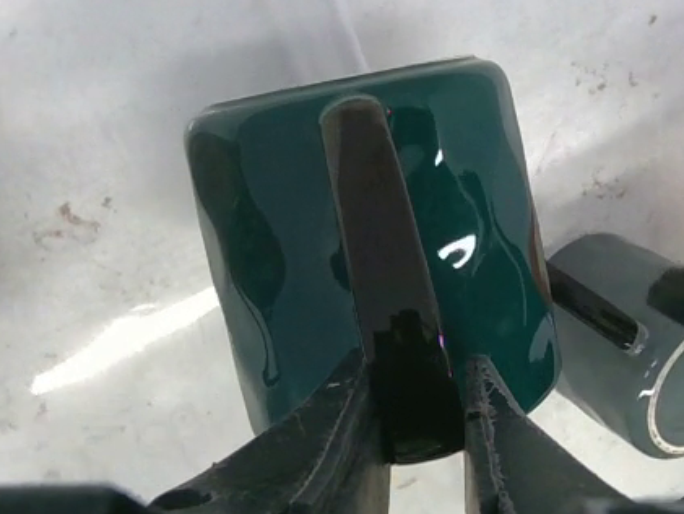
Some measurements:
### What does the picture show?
Gripper jaws are around the handle of a glossy dark green mug on a scuffed pale surface, with a greyer mug beside it.

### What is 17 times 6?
17 times 6 is 102.

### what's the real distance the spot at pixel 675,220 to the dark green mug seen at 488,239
About 26.1 centimeters

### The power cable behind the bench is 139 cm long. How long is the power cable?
The power cable is 139 cm long.

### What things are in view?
A dark green mug, a greyish mug, two dark gripper jaws and a pale, marked surface.

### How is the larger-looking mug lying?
On its side, handle up

